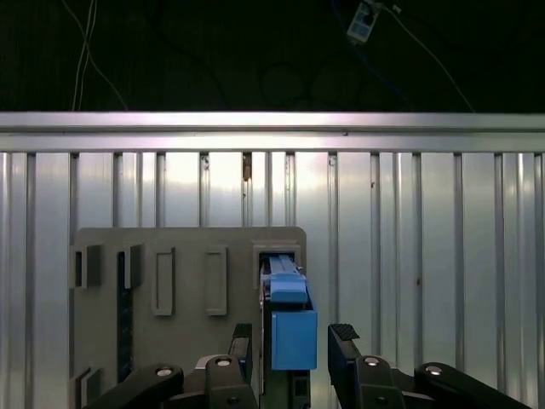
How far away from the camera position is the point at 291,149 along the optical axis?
0.32 metres

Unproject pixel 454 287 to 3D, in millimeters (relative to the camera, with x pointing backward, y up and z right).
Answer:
(-318, -75, 175)

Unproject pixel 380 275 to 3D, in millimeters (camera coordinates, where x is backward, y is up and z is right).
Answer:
(-316, -63, 103)

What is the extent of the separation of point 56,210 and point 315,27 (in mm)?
1110

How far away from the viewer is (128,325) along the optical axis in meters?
0.29

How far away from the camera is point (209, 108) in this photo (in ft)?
3.83

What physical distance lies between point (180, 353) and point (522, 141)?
1.233 ft

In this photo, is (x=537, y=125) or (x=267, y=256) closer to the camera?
(x=267, y=256)

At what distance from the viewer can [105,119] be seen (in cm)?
31.1

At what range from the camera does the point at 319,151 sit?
1.046 feet

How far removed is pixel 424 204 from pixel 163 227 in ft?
0.80

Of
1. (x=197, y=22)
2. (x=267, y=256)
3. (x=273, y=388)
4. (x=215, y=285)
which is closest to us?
(x=273, y=388)

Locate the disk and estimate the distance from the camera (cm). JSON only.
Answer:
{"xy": [292, 323], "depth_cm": 15.2}

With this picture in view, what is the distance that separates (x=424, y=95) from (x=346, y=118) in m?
1.02

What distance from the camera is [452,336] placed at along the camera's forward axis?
1.037 feet

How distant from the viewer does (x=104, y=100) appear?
115.9 centimetres

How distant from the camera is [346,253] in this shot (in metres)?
0.32

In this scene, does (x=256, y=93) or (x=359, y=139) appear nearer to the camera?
(x=359, y=139)

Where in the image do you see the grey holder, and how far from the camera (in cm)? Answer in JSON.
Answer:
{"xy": [187, 255], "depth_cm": 30.1}
